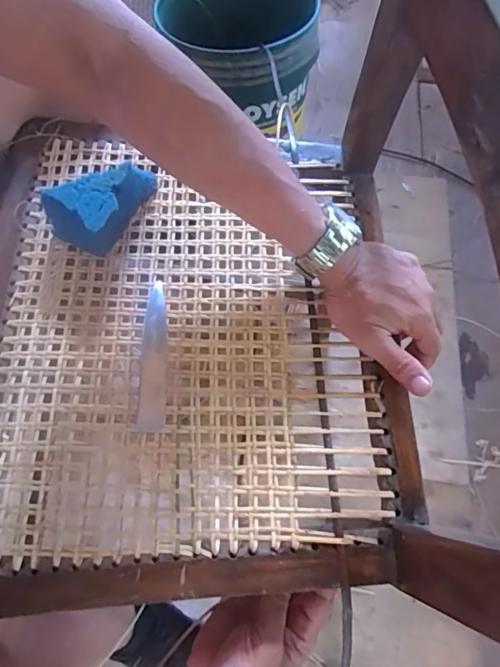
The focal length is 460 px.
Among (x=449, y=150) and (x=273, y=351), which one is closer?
(x=273, y=351)

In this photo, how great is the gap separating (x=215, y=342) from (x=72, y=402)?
0.133 meters

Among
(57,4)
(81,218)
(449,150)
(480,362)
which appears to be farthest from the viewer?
(449,150)

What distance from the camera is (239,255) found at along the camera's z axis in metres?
0.446

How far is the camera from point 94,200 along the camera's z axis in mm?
410

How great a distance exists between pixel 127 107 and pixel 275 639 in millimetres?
408

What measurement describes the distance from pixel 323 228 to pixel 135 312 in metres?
0.186

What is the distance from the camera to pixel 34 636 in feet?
1.376

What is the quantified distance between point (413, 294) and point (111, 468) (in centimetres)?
29.3

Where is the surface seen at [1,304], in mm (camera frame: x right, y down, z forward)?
(-233, -27, 428)

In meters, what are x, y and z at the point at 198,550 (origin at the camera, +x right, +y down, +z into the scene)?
(-0.039, 0.166, 0.349)

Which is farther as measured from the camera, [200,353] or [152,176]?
[152,176]

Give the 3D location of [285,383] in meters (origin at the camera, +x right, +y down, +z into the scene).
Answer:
(0.031, 0.044, 0.398)

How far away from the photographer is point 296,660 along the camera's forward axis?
361 millimetres

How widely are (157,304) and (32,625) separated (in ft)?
1.048

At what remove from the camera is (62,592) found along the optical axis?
1.112ft

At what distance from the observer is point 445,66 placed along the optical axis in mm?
299

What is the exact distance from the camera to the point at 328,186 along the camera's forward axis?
18.93 inches

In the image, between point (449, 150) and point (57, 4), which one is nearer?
point (57, 4)

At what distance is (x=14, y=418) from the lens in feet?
1.266

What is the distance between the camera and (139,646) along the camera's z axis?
1.925ft

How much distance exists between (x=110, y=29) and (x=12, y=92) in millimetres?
263

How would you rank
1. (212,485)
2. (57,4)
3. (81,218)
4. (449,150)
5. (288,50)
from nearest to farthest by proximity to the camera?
(57,4)
(212,485)
(81,218)
(288,50)
(449,150)
